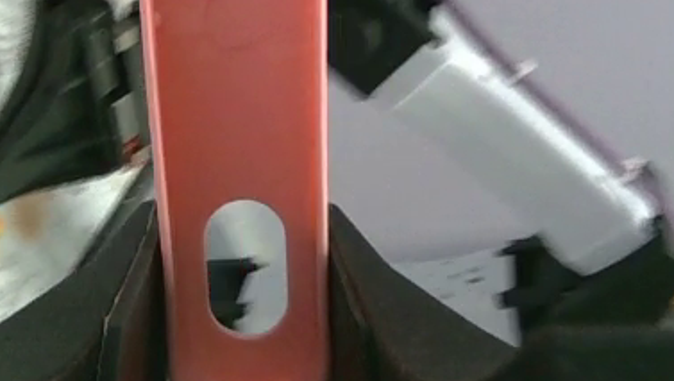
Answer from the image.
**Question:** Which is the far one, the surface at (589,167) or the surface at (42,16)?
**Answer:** The surface at (589,167).

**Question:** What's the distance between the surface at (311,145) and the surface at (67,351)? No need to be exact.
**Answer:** 55mm.

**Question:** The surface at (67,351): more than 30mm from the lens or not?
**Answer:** Yes.

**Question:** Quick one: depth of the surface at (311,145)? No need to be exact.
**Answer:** 119mm.

